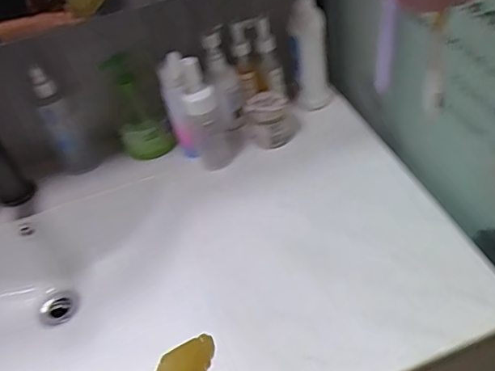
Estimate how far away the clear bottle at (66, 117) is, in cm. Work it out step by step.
Edges: (31, 65), (86, 171)
Actual size ≈ 18.2 cm
Apparent size = sqrt((86 - 31)^2 + (171 - 65)^2) = 119 px
Focal length ≈ 480 px
Depth = focal length * actual size / apparent size = 480 * 18.2 / 119 = 73.4 cm
